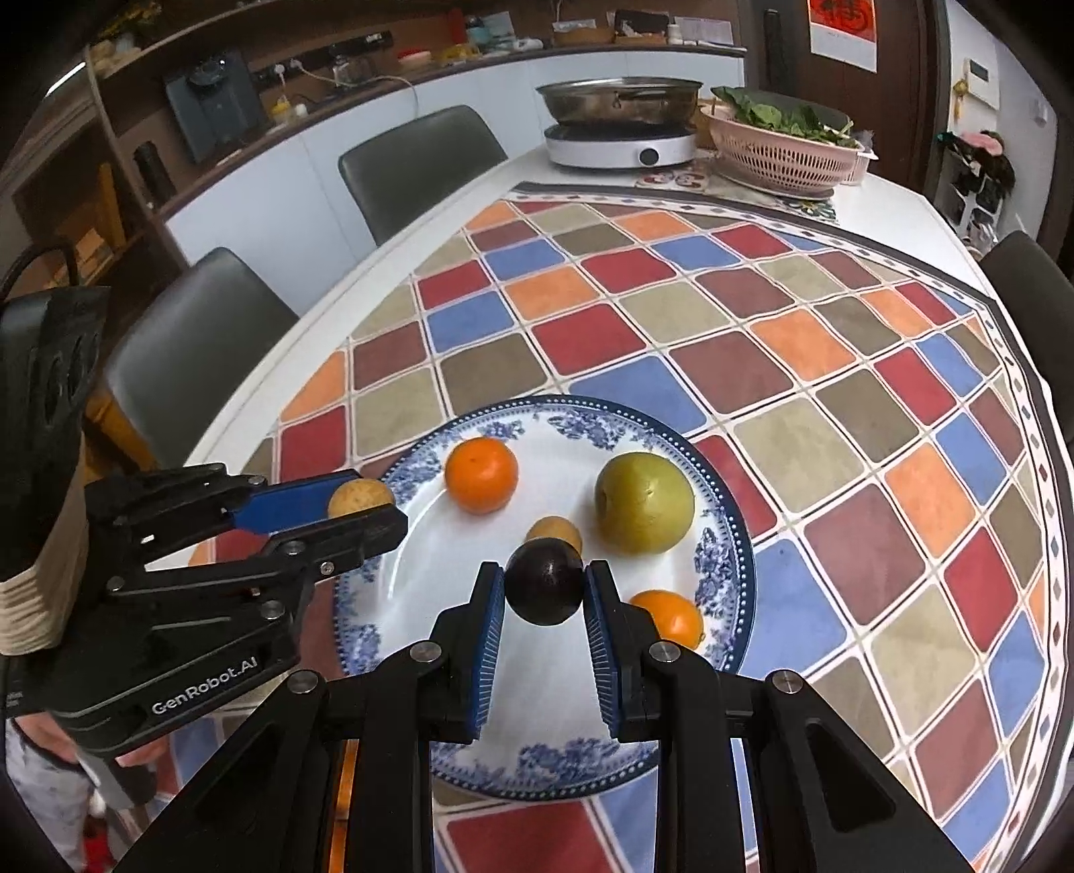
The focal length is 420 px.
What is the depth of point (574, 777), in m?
0.137
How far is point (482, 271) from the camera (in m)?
0.384
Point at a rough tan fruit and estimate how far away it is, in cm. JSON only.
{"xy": [360, 497], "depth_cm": 14.7}
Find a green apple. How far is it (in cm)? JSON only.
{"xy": [645, 502], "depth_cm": 17.0}
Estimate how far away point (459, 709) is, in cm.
6.7
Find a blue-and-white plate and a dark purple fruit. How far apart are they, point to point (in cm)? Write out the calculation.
Blue-and-white plate: pixel (719, 558), depth ~ 18.2 cm
Dark purple fruit: pixel (544, 581), depth ~ 11.2 cm
Gap in the image plane ~ 8.5 cm
Depth gap = 18.2 - 11.2 = 7.0 cm
Distance = sqrt(gap in the image plane**2 + depth gap**2) = sqrt(8.5**2 + 7.0**2) = 11.0 cm
